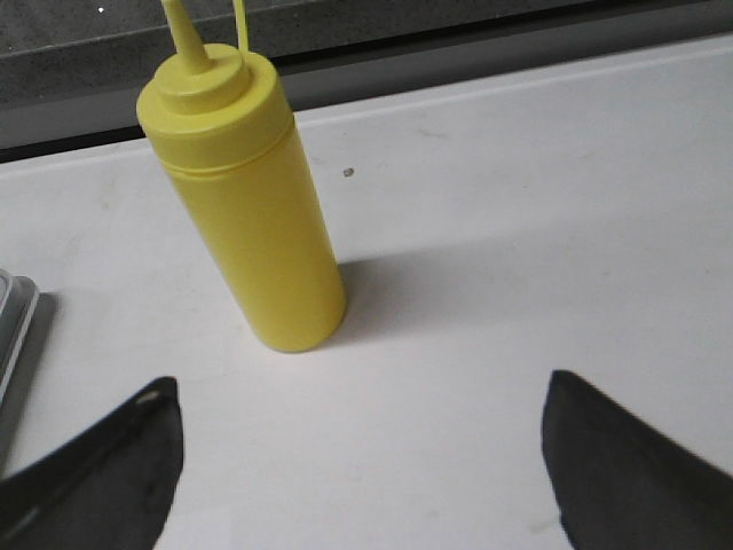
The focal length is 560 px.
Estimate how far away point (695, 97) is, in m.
0.425
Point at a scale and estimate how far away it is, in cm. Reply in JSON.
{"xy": [13, 322], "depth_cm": 36.0}
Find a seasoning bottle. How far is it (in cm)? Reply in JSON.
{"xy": [246, 201], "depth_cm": 23.3}
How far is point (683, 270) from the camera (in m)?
0.328
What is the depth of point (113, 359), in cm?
35.5
